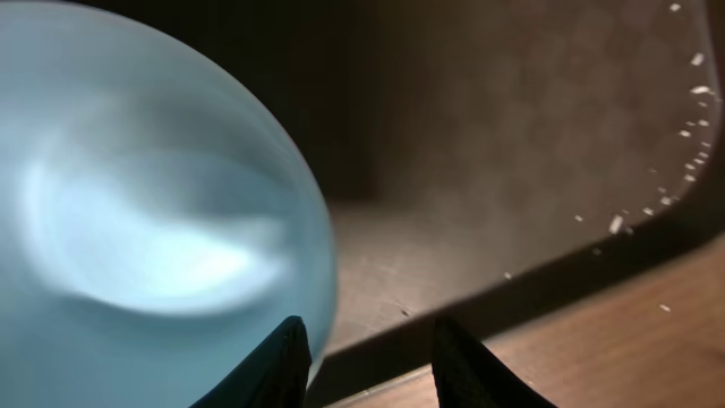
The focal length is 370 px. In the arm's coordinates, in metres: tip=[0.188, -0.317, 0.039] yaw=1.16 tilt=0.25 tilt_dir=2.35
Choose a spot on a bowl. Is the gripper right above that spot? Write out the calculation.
Bowl: at (137, 228)
Going straight down, the gripper lands at: (351, 265)
Error right in the image: about -0.077 m
Error up in the image: about 0.016 m
Image right, in the arm's axes = (cos(yaw), sin(yaw)) = (cos(1.16), sin(1.16)) = (0.399, 0.917)
Image up, in the arm's axes = (-sin(yaw), cos(yaw)) = (-0.917, 0.399)
Move = error right * image right + error up * image up = -0.077 * (0.399, 0.917) + 0.016 * (-0.917, 0.399) = (-0.045, -0.064) m
Target = tip + move = (0.188, -0.317) + (-0.045, -0.064) = (0.143, -0.381) m
Length of the move = sqrt((-0.045)^2 + (-0.064)^2) = 0.078 m
Lined up (within 0.02 m)? 0.078 >= 0.02, so no
